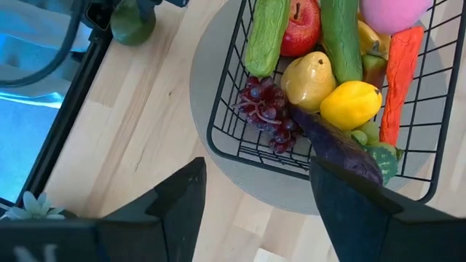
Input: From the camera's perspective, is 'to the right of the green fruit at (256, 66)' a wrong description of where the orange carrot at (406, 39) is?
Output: no
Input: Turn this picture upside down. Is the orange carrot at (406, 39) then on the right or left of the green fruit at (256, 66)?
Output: left
